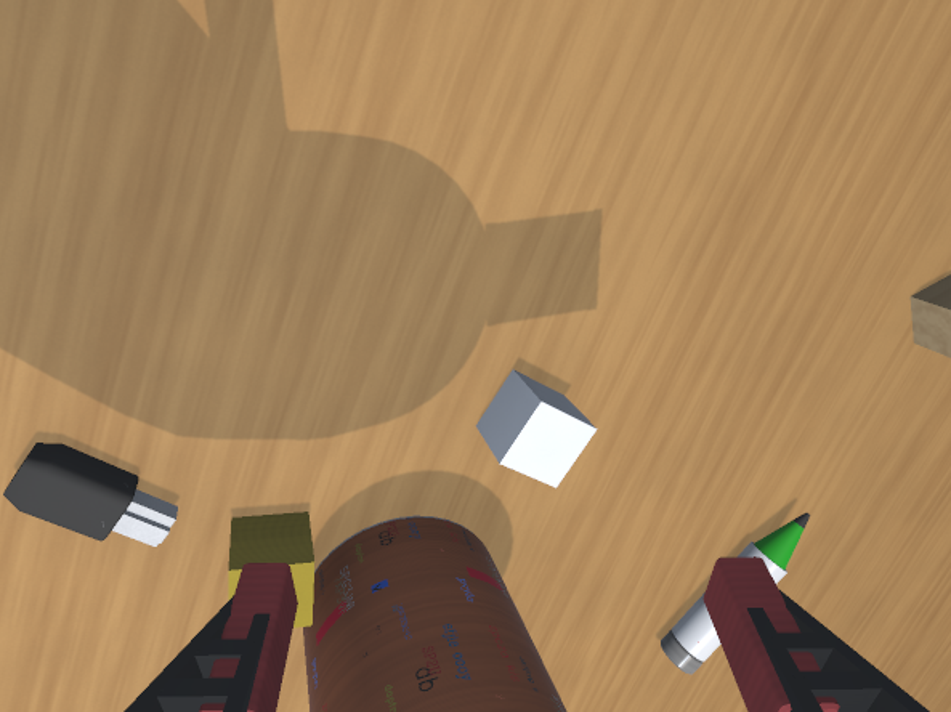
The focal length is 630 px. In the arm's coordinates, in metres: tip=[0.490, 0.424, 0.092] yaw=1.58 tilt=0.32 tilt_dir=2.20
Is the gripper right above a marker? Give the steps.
Marker: pixel (696, 624)
Spot straight below the gripper: (389, 351)
Gap right in the image ≈ 0.129 m
Gap up in the image ≈ -0.144 m
Image right, in the arm's axes = (cos(yaw), sin(yaw)) = (cos(1.58), sin(1.58)) = (-0.009, 1.000)
Image up, in the arm's axes = (-sin(yaw), cos(yaw)) = (-1.000, -0.009)
Move = gap right × image right + gap up × image up = 0.129 × (-0.009, 1.000) + (-0.144) × (-1.000, -0.009) = (0.143, 0.130) m
Goal = tip + move = (0.490, 0.424) + (0.143, 0.130) = (0.633, 0.554) m
Length of the move = √(0.143² + 0.130²) = 0.193 m
Lined up (within 0.02 m)? 0.193 ≥ 0.02, so no
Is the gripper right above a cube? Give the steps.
Cube: pixel (534, 428)
Spot straight below the gripper: (389, 351)
Gap right in the image ≈ 0.041 m
Gap up in the image ≈ -0.022 m
Image right, in the arm's axes = (cos(yaw), sin(yaw)) = (cos(1.58), sin(1.58)) = (-0.009, 1.000)
Image up, in the arm's axes = (-sin(yaw), cos(yaw)) = (-1.000, -0.009)
Move = gap right × image right + gap up × image up = 0.041 × (-0.009, 1.000) + (-0.022) × (-1.000, -0.009) = (0.022, 0.041) m
Goal = tip + move = (0.490, 0.424) + (0.022, 0.041) = (0.512, 0.465) m
Length of the move = √(0.022² + 0.041²) = 0.047 m
Lined up (within 0.02 m)? 0.047 ≥ 0.02, so no
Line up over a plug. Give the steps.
Plug: pixel (87, 496)
Spot straight below the gripper: (389, 351)
Gap right in the image ≈ -0.092 m
Gap up in the image ≈ -0.027 m
Image right, in the arm's axes = (cos(yaw), sin(yaw)) = (cos(1.58), sin(1.58)) = (-0.009, 1.000)
Image up, in the arm's axes = (-sin(yaw), cos(yaw)) = (-1.000, -0.009)
Move = gap right × image right + gap up × image up = -0.092 × (-0.009, 1.000) + (-0.027) × (-1.000, -0.009) = (0.028, -0.092) m
Goal = tip + move = (0.490, 0.424) + (0.028, -0.092) = (0.518, 0.332) m
Length of the move = √(0.028² + (-0.092)²) = 0.096 m
Lined up to begin with (within 0.02 m)? 0.096 ≥ 0.02, so no
